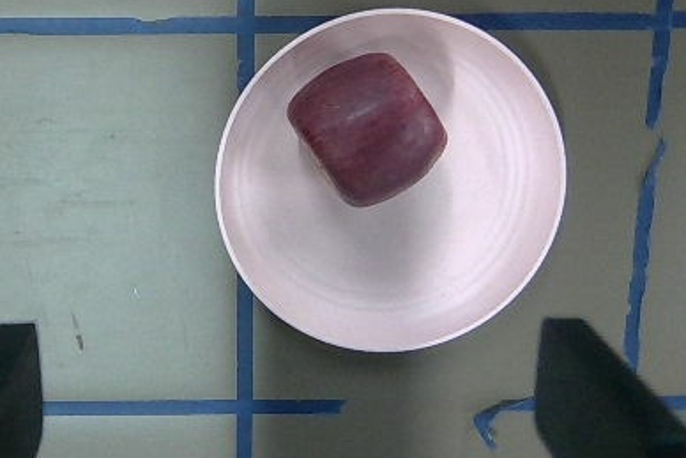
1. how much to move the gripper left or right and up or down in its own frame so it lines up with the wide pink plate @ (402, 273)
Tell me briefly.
Shift 86 millimetres to the right and 107 millimetres down.
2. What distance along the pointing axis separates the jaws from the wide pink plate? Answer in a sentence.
The approach depth from the fingertips to the wide pink plate is about 320 millimetres.
